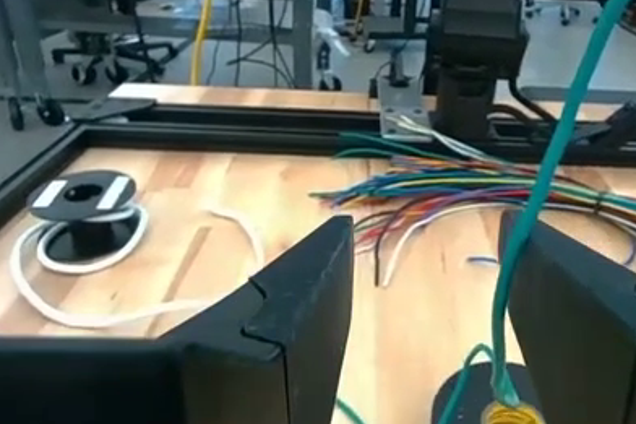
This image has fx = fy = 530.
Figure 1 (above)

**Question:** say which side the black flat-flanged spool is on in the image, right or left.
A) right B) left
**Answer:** B

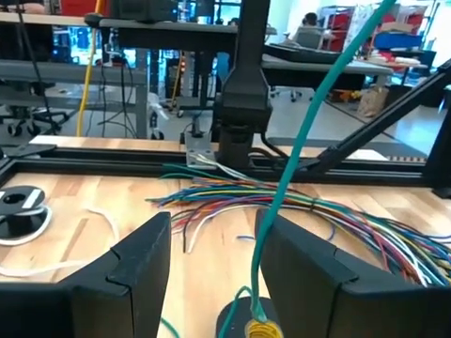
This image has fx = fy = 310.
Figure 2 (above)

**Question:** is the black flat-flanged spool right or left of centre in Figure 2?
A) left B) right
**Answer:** A

